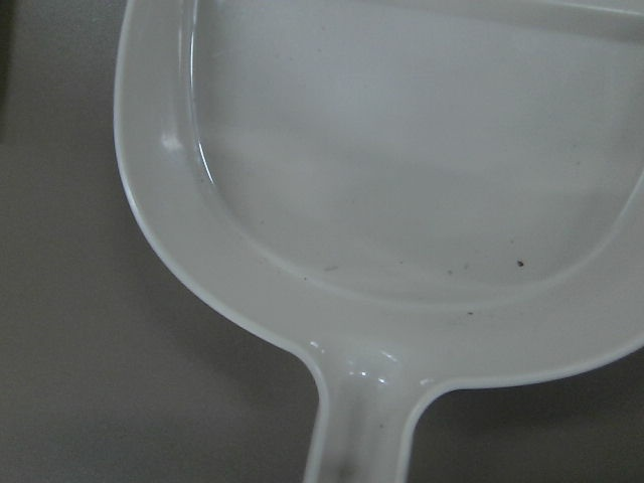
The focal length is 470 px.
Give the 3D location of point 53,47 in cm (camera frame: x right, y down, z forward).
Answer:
(-12.6, -9.2, 21.9)

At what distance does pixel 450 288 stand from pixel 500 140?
0.067m

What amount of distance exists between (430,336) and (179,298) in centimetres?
11.5

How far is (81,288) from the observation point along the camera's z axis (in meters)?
0.224

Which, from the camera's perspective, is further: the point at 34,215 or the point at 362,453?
the point at 34,215

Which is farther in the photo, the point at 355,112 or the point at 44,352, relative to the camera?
the point at 44,352

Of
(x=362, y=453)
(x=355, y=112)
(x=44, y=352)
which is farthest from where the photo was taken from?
(x=44, y=352)

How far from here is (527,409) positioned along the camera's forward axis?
8.13 inches

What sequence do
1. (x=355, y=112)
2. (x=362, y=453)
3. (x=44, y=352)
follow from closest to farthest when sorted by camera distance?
(x=362, y=453), (x=355, y=112), (x=44, y=352)

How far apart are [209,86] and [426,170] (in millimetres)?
104

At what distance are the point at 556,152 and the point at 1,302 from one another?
267mm

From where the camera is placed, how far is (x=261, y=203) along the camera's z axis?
211mm

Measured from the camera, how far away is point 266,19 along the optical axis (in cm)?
20.8

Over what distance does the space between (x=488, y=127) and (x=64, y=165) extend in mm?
195

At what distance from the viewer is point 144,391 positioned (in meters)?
0.223

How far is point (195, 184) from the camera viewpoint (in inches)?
8.38

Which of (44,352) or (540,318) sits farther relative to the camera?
(44,352)

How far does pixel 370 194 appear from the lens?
0.207m

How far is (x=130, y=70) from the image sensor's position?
212mm

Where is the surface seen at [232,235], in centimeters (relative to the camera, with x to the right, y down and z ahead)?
(-4.0, -0.4, 21.1)

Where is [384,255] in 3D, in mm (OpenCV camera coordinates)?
(28, 5, 207)

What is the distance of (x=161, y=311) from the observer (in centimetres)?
22.0

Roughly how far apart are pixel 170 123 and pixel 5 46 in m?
0.091
